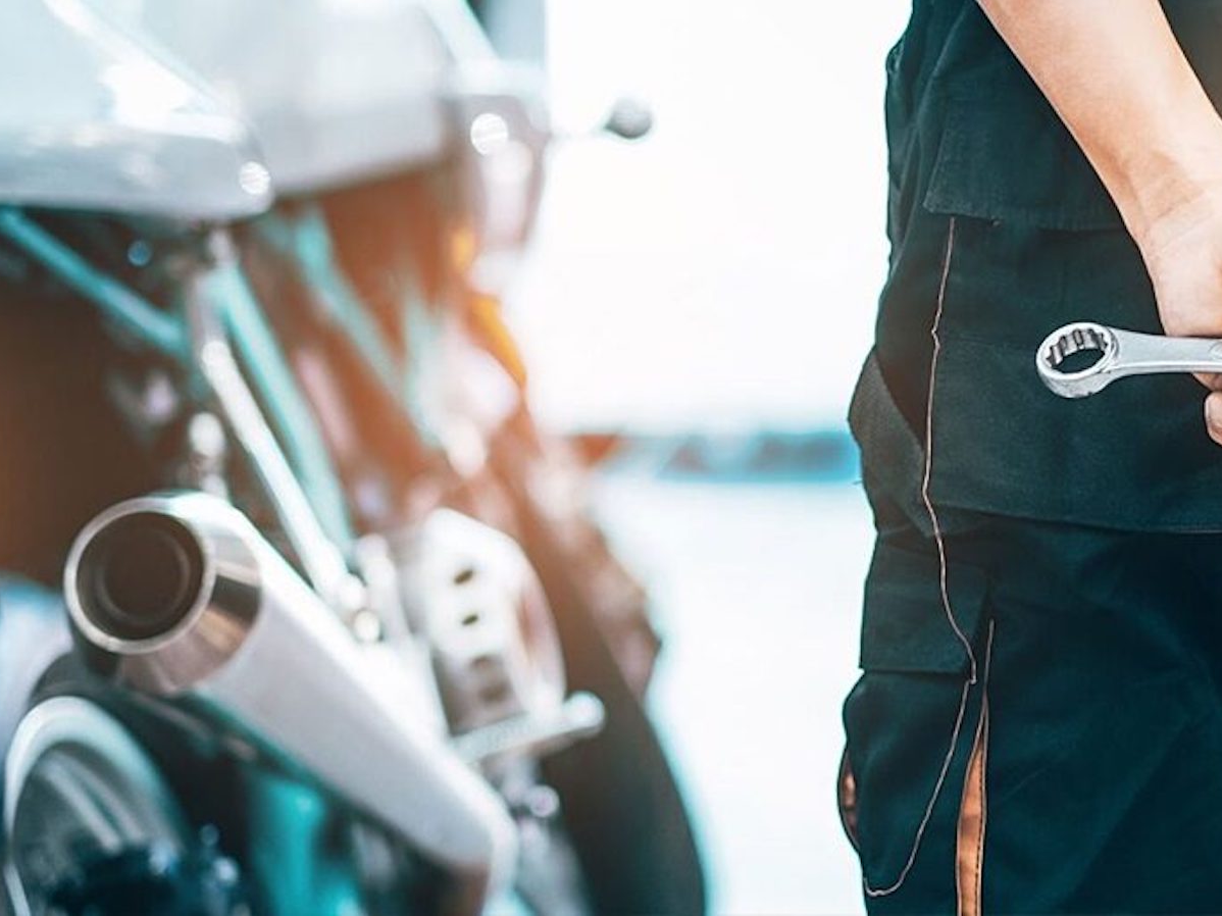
What's the camera's distance to the chrome exhaust pipe at pixel (272, 668)?
5.6 ft
How far from the camera would you say the point at (952, 273) is?
4.4 ft
how far away is the point at (981, 678) from the camera in this shot
4.4 ft
How far is the point at (1010, 455) from me, looking through this camera?
4.4 ft
From the chrome exhaust pipe at pixel (272, 668), how far is the point at (952, 273)?
1.7 ft
